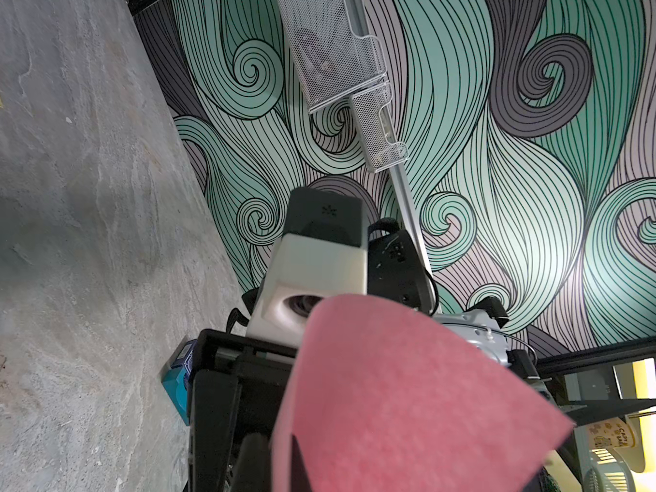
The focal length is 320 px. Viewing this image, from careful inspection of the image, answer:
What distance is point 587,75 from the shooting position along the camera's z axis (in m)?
0.72

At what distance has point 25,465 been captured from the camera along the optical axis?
8.34 inches

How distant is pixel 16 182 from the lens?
10.96 inches

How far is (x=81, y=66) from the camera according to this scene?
1.402ft

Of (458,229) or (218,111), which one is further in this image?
(458,229)

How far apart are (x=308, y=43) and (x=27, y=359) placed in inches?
24.63

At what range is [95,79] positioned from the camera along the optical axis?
1.483 ft

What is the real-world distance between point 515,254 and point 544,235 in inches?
2.49

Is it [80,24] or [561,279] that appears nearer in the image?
[80,24]

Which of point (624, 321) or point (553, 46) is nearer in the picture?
point (553, 46)

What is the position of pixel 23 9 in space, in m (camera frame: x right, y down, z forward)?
(-0.372, -0.273, 0.354)

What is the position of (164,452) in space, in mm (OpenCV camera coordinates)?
(-203, 241, 361)

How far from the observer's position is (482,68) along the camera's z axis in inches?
28.21

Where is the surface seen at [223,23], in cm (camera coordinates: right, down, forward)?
(-22.6, -44.1, 68.9)

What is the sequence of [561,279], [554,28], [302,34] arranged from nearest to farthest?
[302,34], [554,28], [561,279]

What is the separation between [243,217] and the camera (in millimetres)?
792

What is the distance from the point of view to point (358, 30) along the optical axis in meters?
0.64

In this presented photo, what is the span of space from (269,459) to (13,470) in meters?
0.28

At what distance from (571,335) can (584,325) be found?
0.03 m

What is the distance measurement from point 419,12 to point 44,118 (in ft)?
2.20

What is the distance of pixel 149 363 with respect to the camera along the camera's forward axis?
38.1cm

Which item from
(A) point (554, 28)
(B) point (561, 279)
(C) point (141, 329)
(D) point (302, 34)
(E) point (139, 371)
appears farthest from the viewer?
(B) point (561, 279)

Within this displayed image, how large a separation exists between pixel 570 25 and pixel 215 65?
2.218ft
